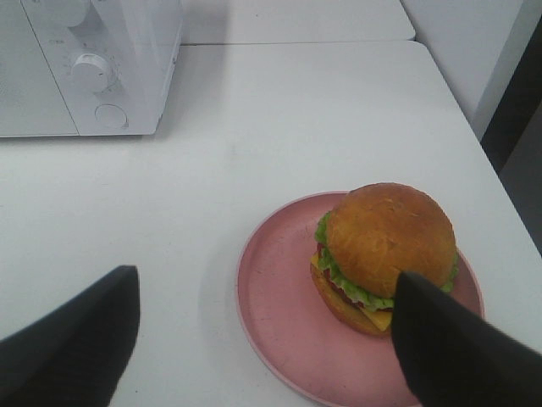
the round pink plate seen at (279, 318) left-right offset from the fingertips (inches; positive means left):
-0.4
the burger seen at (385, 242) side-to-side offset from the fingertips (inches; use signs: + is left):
-3.4
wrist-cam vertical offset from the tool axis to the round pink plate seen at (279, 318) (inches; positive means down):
6.5
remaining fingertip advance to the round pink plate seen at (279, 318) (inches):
7.9
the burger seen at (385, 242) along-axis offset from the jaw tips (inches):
6.8
